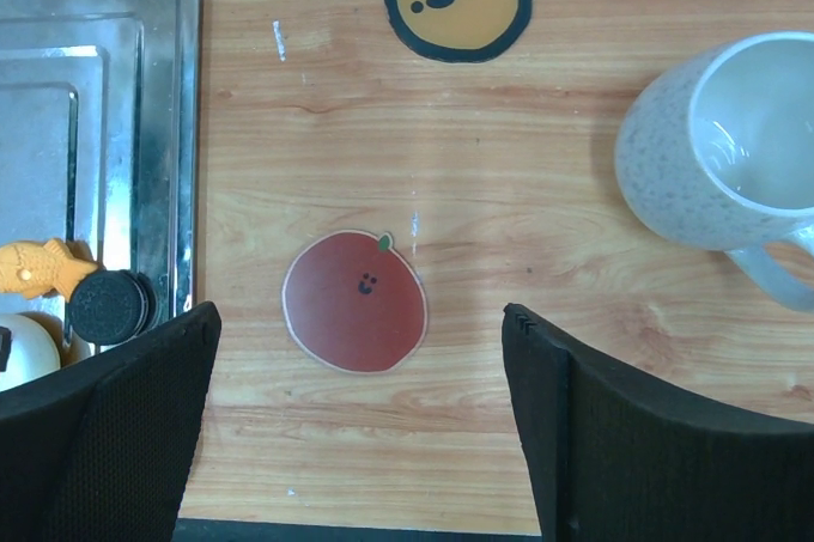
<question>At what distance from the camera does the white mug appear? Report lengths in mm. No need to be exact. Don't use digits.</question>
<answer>Two hundred seventy-five millimetres</answer>
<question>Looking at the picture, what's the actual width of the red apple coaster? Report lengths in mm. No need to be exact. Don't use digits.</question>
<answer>Eighty-one millimetres</answer>
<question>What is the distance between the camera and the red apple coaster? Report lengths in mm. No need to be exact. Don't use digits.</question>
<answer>Three hundred six millimetres</answer>
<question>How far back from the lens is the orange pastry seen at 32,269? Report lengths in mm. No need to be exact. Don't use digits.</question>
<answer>Three hundred ten millimetres</answer>
